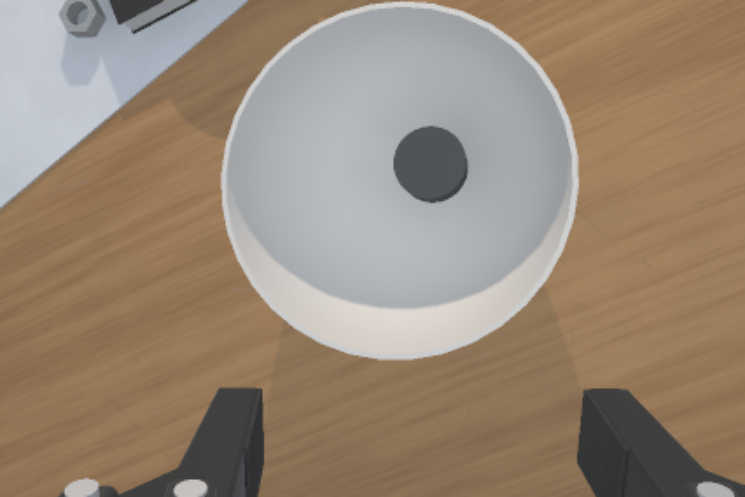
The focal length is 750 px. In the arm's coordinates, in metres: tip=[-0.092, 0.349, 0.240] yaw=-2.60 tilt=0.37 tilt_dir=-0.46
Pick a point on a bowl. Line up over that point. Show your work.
Bowl: pixel (350, 205)
Where the gripper would land: (472, 325)
Offset right in the picture ≈ -0.080 m
Offset up in the picture ≈ 0.073 m
Picture right, in the arm's axes = (cos(yaw), sin(yaw)) = (cos(-2.60), sin(-2.60)) = (-0.857, -0.516)
Picture up, in the arm's axes = (-sin(yaw), cos(yaw)) = (0.516, -0.857)
Move = offset right * picture right + offset up * picture up = -0.080 * (-0.857, -0.516) + 0.073 * (0.516, -0.857) = (0.106, -0.021) m
Target = tip + move = (-0.092, 0.349) + (0.106, -0.021) = (0.014, 0.328) m
Distance to move = sqrt(0.106^2 + (-0.021)^2) = 0.108 m
Lined up already (within 0.02 m)? 0.108 >= 0.02, so no
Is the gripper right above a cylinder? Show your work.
Cylinder: pixel (431, 163)
Where the gripper would land: (472, 325)
Offset right in the picture ≈ -0.025 m
Offset up in the picture ≈ 0.094 m
Picture right, in the arm's axes = (cos(yaw), sin(yaw)) = (cos(-2.60), sin(-2.60)) = (-0.857, -0.516)
Picture up, in the arm's axes = (-sin(yaw), cos(yaw)) = (0.516, -0.857)
Move = offset right * picture right + offset up * picture up = -0.025 * (-0.857, -0.516) + 0.094 * (0.516, -0.857) = (0.070, -0.068) m
Target = tip + move = (-0.092, 0.349) + (0.070, -0.068) = (-0.022, 0.281) m
Distance to move = sqrt(0.070^2 + (-0.068)^2) = 0.098 m
Lined up (within 0.02 m)? 0.098 >= 0.02, so no
